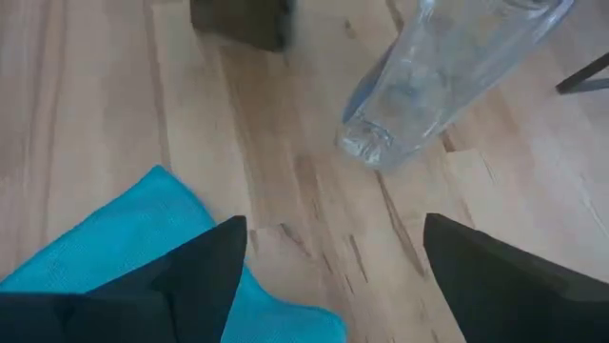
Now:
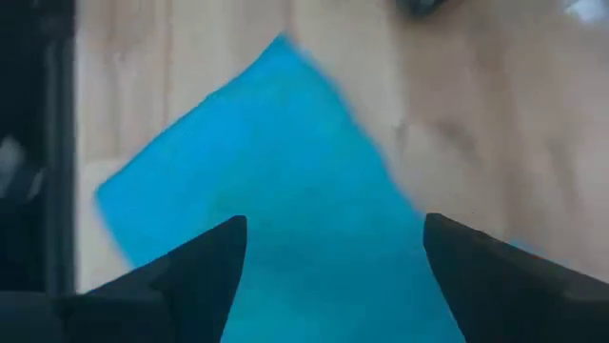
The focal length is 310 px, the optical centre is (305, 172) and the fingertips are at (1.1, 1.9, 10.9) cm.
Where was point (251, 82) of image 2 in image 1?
[131, 202]
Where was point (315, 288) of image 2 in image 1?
out of view
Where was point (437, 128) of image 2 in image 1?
[276, 229]
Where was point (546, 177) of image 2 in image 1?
[349, 261]
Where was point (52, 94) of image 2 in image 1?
out of view
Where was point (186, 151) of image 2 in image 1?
[65, 269]
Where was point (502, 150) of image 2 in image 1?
[320, 243]
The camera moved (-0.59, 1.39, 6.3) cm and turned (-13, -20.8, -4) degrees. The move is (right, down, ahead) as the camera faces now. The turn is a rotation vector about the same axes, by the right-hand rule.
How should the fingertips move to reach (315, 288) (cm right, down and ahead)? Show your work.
In image 1: out of view, so can't triangulate
Estimated depth ≈ 14.9 cm
Right of the camera = (x − centre x) × depth ÷ focal length = (315 − 305) × 14.9 ÷ 310 = 0.5 cm
Down from the camera = (y − centre y) × depth ÷ focal length = (288 − 172) × 14.9 ÷ 310 = 5.6 cm
Offset = (right, down, depth) − fingertips = (0.5, 5.6, 14.9) − (1.1, 1.9, 10.9) = (-0.6, 3.7, 4.0) cm
Between the fingers? no
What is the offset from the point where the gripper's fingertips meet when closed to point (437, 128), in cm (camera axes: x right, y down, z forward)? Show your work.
In image 1: (276, 229)
Lens distortion: small
Without the rotation = (276, 229) rotated by (13, 20.8, 4) degrees = (389, 160)
Shift in x = 389 − 437 = -48 px
Pixels from centre = 389 − 305 = 84 px
Depth = (focal length × move right − pixels from centre × move ahead) ÷ shift = (310 × (-0.59) − 84 × 6.3) ÷ (-48) = (-182.9 − 529.2) ÷ (-48) = -712.1 ÷ (-48) = 14.8 cm
Right of the camera = (x − centre x) × depth ÷ focal length = (437 − 305) × 14.8 ÷ 310 = 6.3 cm
Down from the camera = (y − centre y) × depth ÷ focal length = (128 − 172) × 14.8 ÷ 310 = -2.1 cm
Offset = (right, down, depth) − fingertips = (6.3, -2.1, 14.8) − (1.1, 1.9, 10.9) = (5.2, -4.0, 3.9) cm
Between the fingers? no
